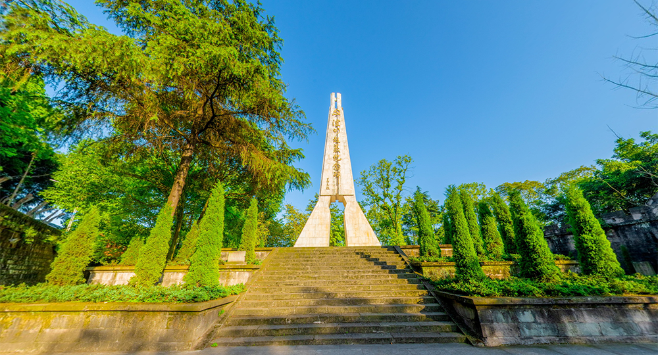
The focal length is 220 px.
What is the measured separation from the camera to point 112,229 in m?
12.3

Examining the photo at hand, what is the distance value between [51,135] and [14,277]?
520 cm

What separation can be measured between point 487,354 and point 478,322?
72 cm

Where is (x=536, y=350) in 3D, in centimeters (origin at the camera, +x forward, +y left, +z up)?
(385, -369, -308)

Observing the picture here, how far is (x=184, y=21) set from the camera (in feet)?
23.5

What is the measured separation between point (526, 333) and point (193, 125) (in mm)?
12639

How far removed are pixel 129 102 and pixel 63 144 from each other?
3.16 meters

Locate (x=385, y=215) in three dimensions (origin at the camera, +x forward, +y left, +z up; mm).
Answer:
(20766, -5457, -3690)

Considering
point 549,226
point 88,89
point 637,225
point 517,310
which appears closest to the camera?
point 517,310

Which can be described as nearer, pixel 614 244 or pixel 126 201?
pixel 614 244

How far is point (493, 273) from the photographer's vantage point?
7.25 metres

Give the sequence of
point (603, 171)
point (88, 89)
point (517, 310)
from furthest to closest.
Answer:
1. point (603, 171)
2. point (88, 89)
3. point (517, 310)

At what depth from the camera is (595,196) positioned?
15.3 metres

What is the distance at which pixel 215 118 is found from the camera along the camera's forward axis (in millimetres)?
9695

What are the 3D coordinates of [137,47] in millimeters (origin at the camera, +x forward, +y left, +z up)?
(6441, 5704, 3884)

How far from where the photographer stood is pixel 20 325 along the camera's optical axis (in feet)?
14.0

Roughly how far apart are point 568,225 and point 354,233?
34.1ft

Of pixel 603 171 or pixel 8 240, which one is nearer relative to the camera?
pixel 8 240

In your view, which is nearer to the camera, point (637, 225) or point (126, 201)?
point (637, 225)

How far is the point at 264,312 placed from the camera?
5.59 meters

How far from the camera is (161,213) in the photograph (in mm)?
6875

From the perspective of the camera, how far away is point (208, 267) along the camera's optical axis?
5.78 meters

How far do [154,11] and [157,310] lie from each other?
32.2 feet
